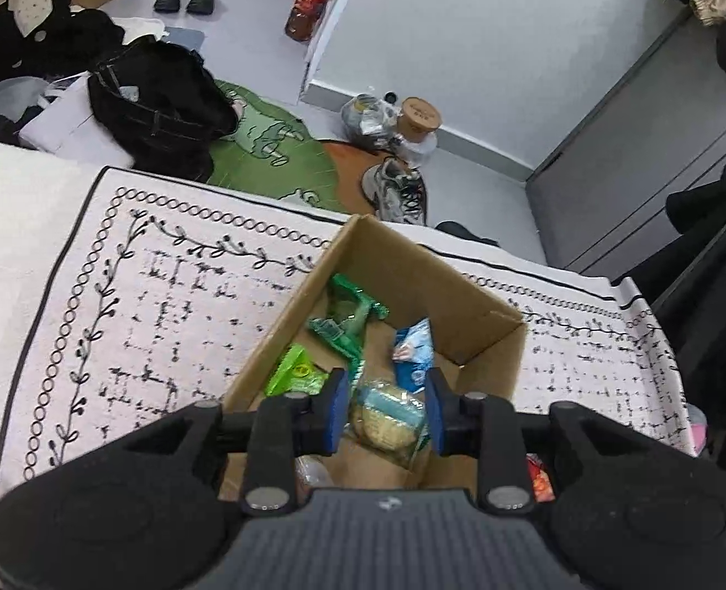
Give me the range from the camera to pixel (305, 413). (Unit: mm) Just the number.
104
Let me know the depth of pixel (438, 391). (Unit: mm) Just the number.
118
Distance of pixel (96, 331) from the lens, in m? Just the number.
0.265
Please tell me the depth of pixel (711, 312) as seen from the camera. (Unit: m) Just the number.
0.392
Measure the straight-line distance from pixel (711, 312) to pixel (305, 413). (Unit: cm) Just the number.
54.8
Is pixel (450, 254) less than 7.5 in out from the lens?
No.
